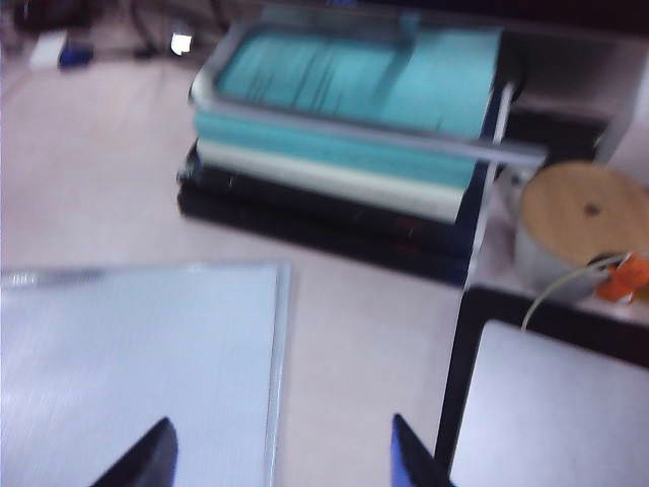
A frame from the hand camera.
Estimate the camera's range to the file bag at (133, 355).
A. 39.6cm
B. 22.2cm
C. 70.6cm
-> A
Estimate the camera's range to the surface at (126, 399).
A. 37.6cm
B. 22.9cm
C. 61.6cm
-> A
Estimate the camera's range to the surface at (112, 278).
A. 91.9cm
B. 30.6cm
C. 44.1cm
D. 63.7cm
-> C
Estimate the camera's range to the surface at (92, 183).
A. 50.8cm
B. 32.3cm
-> A
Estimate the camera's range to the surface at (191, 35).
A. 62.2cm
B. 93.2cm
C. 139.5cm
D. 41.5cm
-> A
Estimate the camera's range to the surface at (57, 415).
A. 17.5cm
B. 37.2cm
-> B
